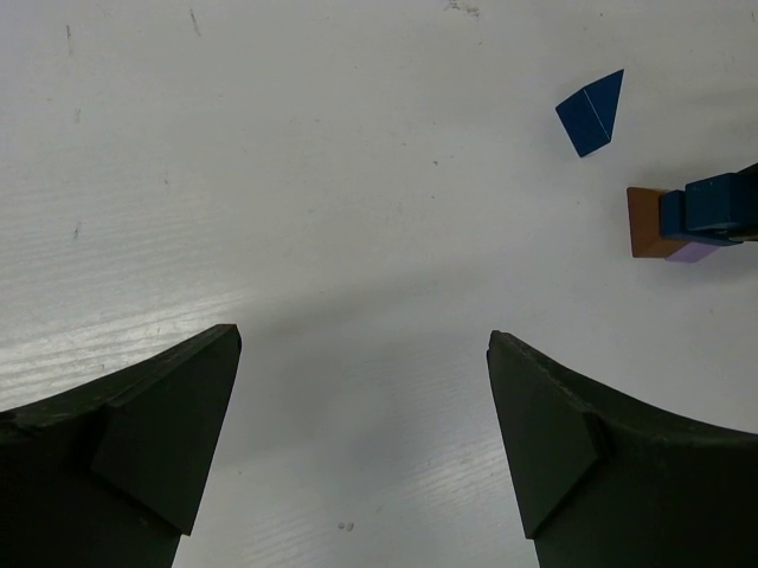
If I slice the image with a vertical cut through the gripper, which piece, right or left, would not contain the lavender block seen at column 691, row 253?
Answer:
Left
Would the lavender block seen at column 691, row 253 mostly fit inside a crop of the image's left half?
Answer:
No
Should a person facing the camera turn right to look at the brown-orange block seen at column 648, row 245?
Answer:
No
